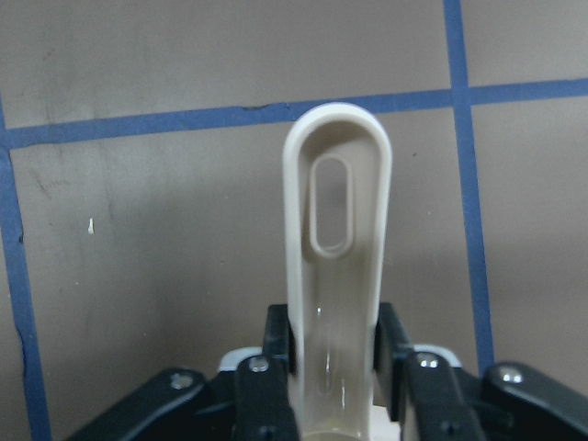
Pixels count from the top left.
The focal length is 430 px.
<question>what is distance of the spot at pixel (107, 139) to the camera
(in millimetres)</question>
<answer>approx. 216mm</answer>
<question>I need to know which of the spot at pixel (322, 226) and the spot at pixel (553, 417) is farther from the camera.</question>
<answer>the spot at pixel (322, 226)</answer>
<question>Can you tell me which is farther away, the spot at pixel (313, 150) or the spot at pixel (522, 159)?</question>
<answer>the spot at pixel (522, 159)</answer>
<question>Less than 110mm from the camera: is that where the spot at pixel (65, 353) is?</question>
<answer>no</answer>
